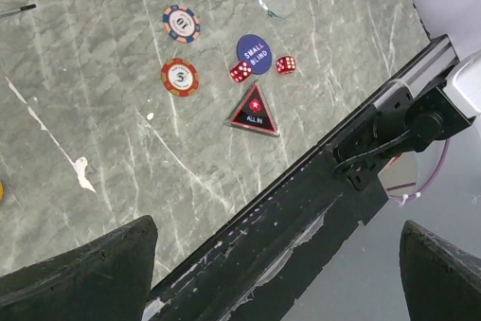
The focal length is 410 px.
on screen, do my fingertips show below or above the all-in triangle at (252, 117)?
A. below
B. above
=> A
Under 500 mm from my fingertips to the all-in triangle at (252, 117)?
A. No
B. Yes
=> B
